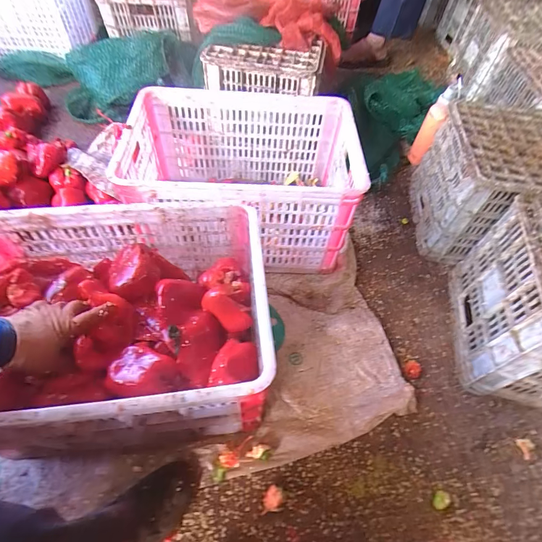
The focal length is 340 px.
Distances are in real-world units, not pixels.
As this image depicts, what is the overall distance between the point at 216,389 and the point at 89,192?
2.425ft

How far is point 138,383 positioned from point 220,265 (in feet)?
0.825

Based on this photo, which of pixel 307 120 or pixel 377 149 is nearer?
pixel 307 120

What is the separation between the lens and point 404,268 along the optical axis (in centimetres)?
93.0

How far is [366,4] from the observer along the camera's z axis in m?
1.815

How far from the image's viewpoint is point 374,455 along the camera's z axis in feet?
2.200

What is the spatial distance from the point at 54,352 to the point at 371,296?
0.686 m

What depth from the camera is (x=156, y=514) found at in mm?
557

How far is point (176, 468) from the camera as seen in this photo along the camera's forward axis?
0.600m

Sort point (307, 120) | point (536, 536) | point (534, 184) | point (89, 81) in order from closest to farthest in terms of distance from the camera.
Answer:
point (536, 536) < point (534, 184) < point (307, 120) < point (89, 81)

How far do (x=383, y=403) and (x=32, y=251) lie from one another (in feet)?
2.461

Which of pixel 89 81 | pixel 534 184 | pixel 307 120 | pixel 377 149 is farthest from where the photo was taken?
pixel 377 149

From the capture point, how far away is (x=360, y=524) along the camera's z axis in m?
0.608

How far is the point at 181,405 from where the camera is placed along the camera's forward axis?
0.437m

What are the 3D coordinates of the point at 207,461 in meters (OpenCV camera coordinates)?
(-0.118, 0.351, 0.634)

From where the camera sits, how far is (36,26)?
1158 millimetres

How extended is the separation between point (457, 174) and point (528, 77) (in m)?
0.536

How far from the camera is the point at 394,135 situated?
128.2cm

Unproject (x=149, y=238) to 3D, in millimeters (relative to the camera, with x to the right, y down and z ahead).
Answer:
(-242, -64, 682)

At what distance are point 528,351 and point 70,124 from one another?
1.388 m

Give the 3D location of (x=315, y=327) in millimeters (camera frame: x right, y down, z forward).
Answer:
(104, 133, 810)

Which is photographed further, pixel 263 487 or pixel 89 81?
pixel 89 81

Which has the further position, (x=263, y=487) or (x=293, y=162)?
(x=293, y=162)
